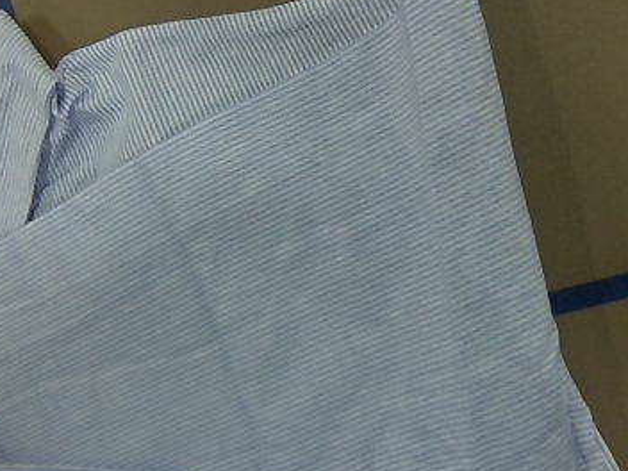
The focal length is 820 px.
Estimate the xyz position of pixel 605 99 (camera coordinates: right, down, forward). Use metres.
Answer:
(0.114, -0.053, 0.311)

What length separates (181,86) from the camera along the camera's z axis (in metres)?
0.369

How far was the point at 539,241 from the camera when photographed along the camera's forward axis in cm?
33.1

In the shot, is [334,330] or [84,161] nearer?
[334,330]

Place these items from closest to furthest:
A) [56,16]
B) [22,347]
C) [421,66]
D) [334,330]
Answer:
[421,66] < [334,330] < [56,16] < [22,347]

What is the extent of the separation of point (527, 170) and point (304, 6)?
116 millimetres

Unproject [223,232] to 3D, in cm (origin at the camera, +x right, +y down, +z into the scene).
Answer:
(-4.0, -0.1, 37.0)

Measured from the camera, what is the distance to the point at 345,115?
343 mm

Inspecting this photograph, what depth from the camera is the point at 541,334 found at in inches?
12.62

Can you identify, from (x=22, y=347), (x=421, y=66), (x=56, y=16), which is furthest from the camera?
(x=22, y=347)

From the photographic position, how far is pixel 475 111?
0.314m

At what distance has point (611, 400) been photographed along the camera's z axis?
1.082 feet

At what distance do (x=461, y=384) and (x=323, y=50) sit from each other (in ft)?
0.491

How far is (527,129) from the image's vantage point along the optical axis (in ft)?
1.067

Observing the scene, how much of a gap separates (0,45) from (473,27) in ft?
0.749

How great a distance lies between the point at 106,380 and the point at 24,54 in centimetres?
16.0

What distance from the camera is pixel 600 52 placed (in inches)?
12.18

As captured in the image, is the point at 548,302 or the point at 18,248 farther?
the point at 18,248

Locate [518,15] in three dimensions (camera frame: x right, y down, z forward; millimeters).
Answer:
(81, -88, 318)

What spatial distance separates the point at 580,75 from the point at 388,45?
0.078m

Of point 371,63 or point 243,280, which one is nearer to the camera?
point 371,63

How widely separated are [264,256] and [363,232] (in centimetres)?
4.8

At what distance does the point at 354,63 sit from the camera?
1.113 ft
